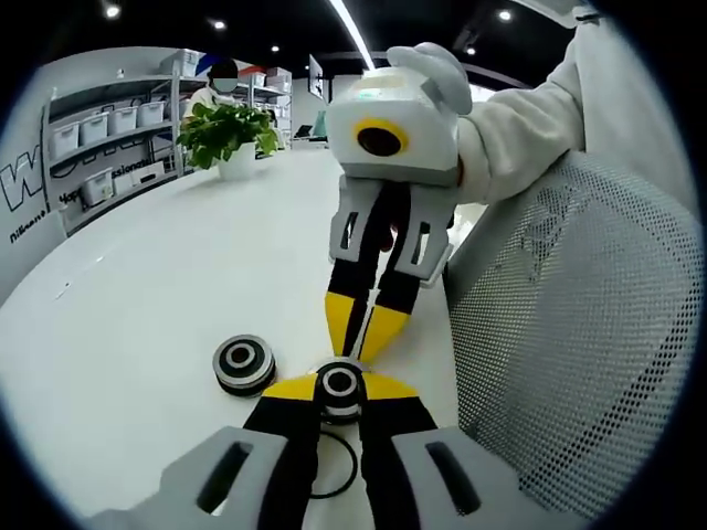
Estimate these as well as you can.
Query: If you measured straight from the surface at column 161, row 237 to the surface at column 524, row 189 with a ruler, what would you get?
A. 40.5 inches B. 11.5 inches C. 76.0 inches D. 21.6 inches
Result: D.
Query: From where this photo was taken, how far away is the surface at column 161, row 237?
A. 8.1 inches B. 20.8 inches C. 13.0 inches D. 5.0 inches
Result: C.
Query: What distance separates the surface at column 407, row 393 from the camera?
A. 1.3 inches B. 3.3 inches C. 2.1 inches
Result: B.
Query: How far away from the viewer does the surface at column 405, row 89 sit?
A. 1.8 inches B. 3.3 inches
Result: B.
